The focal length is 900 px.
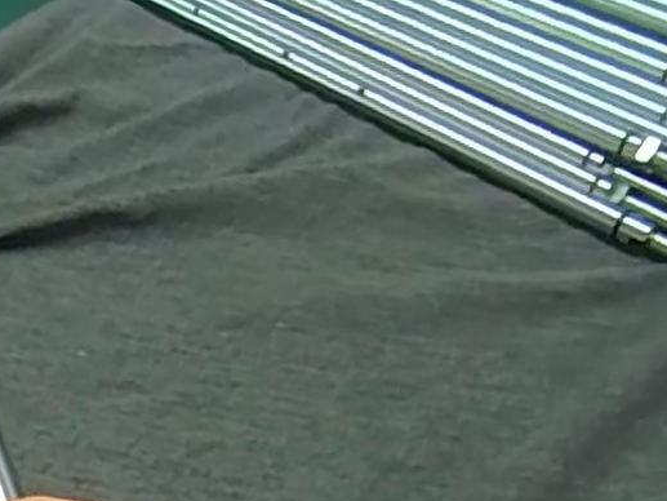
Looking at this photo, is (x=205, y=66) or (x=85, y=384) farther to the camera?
(x=205, y=66)

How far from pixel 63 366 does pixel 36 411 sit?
0.041ft

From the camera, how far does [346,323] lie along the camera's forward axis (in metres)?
0.20

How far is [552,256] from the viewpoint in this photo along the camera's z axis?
0.722 feet

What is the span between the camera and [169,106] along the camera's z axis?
259mm

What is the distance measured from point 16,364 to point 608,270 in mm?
137

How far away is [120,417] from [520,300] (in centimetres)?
9.2

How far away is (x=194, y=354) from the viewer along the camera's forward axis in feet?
0.66

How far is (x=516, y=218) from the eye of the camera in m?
0.23

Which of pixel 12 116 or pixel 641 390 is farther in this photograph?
pixel 12 116

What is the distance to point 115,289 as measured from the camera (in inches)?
8.42

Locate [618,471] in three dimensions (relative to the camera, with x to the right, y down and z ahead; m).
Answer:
(0.055, 0.043, 0.177)

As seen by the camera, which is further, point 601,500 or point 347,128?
point 347,128

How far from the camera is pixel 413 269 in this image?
217 mm

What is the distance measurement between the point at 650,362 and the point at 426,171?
77mm

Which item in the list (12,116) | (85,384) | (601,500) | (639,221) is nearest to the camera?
(601,500)

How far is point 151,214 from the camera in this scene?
8.83 inches

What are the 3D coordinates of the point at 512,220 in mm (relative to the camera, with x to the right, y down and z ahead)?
(45, -8, 228)

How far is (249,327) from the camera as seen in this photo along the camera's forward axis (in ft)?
0.68

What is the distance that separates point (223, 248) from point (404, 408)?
0.06 meters

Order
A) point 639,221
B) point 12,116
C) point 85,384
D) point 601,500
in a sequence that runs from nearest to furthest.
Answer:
point 601,500, point 85,384, point 639,221, point 12,116

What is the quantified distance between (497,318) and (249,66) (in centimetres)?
12.0

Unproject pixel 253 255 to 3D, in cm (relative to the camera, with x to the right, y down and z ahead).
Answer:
(-2.0, 0.1, 22.1)
